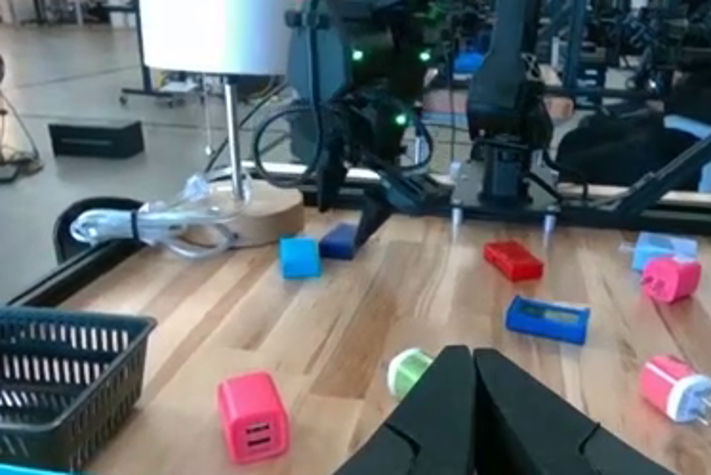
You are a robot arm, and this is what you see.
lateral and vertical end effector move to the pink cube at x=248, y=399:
Left: 0.10 m / down: 0.13 m
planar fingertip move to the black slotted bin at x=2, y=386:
Left: 0.28 m / down: 0.15 m
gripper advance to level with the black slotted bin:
0.25 m
